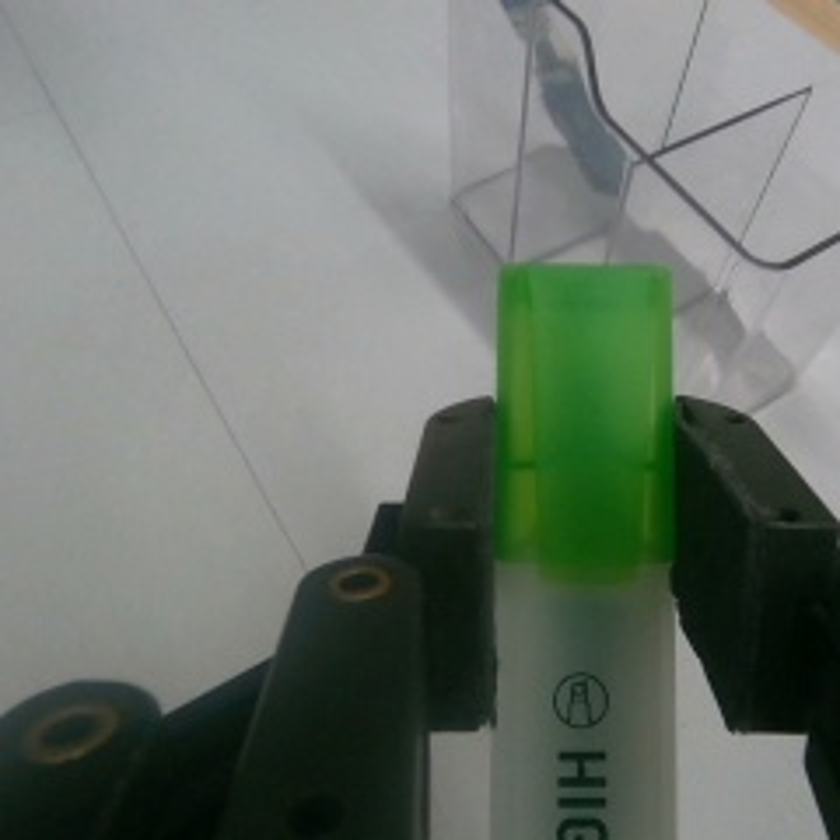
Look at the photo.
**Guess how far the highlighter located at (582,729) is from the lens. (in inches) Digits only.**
3

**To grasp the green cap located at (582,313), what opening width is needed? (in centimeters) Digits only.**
2

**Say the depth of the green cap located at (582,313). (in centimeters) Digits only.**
9

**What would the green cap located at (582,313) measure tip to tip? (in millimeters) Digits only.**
37

